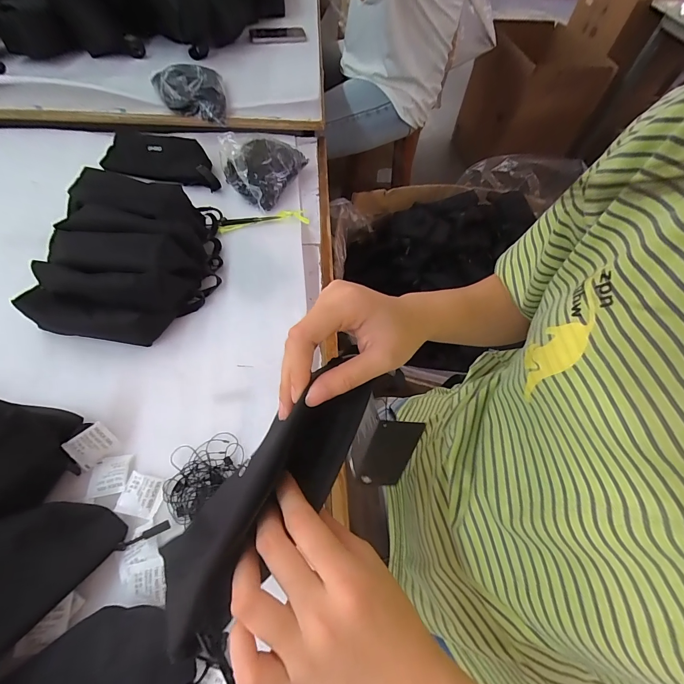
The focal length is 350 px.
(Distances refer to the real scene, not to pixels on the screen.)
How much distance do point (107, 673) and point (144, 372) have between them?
0.924ft

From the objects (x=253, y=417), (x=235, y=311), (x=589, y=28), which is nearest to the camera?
(x=253, y=417)

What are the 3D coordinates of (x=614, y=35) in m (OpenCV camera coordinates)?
(1.237, -1.389, 1.583)

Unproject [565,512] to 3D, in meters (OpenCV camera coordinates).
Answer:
(0.141, 0.108, 0.221)

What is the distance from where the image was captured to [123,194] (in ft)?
1.59

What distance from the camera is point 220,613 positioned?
0.581 feet

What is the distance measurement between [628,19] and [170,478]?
2.45 m

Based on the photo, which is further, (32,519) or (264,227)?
(264,227)

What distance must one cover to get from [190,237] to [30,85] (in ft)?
1.73

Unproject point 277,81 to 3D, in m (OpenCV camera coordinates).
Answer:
(-0.184, -0.740, 0.992)

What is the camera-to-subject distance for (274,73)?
965 mm

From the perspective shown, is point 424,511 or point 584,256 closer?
point 584,256

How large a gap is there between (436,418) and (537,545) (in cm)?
17.8

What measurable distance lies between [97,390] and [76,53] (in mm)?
887

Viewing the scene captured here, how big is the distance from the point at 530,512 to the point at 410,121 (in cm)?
110.2

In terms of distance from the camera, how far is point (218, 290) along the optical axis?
1.657ft

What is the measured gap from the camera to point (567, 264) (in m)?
0.26

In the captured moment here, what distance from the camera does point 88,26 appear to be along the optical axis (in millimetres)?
770

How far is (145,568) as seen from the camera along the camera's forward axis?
32.3cm

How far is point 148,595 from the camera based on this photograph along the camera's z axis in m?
0.31

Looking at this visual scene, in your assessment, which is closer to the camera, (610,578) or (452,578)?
(610,578)

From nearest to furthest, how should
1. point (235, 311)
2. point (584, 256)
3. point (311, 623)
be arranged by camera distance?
point (311, 623)
point (584, 256)
point (235, 311)

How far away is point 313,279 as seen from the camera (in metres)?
0.54
